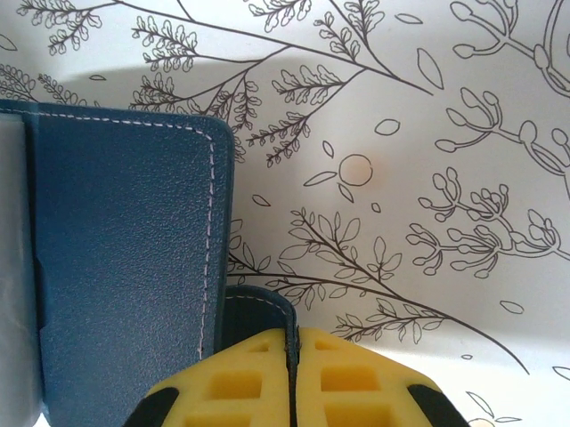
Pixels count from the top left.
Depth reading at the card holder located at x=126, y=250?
9 centimeters
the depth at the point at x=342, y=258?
10 centimeters
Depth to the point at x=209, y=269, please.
8 centimeters
